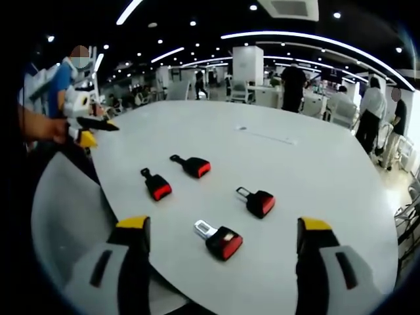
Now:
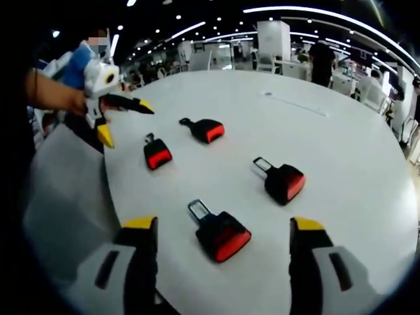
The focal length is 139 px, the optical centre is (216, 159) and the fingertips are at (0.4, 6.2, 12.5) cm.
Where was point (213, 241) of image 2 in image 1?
[219, 244]
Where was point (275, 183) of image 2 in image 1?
[254, 204]
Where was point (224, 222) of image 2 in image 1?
[224, 232]
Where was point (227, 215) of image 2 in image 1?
[225, 228]
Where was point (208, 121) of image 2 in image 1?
[197, 159]
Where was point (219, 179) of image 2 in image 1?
[212, 205]
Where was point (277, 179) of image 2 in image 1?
[255, 201]
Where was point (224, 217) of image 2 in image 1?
[223, 229]
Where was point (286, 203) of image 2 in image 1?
[263, 217]
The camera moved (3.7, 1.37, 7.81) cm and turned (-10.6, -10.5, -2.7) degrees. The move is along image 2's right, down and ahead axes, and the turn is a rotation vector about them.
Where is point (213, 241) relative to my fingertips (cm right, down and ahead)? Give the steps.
Same point in image 1: (219, 244)
Lens distortion: noticeable, but triangulation still works here
Corrected for the turn = (219, 244) rotated by (10.6, 10.5, 2.7) degrees = (240, 214)
Parallax in x = 240 - 213 = 27 px
Pixels from centre = 240 - 216 = 24 px
Depth = (focal length * move right - pixels from centre * move ahead) / parallax = (139 * 3.7 - 24 * 7.81) / 27 = (514.3 - 187.44) / 27 = 326.86 / 27 = 12.1 cm
Right of the camera ~ -0.3 cm
Down from the camera ~ 8.1 cm
From the fingertips = (right, down, depth) - fingertips = (-0.3, 8.1, 12.1) - (0.4, 6.2, 12.5) = (-0.7, 1.9, -0.4) cm
Between the fingers? no
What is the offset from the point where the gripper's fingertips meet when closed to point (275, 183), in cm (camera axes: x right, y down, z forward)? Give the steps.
Same point in image 1: (254, 204)
Lens distortion: small
Corrected for the turn = (254, 204) rotated by (10.6, 10.5, 2.7) degrees = (279, 181)
Parallax in x = 279 - 275 = 4 px, too small to triangulate
Depth ~ 17.4 cm
Right of the camera ~ 8.0 cm
Down from the camera ~ 3.3 cm
From the fingertips = (right, down, depth) - fingertips = (8.0, 3.3, 17.4) - (0.4, 6.2, 12.5) = (7.6, -2.9, 4.9) cm
Between the fingers? no
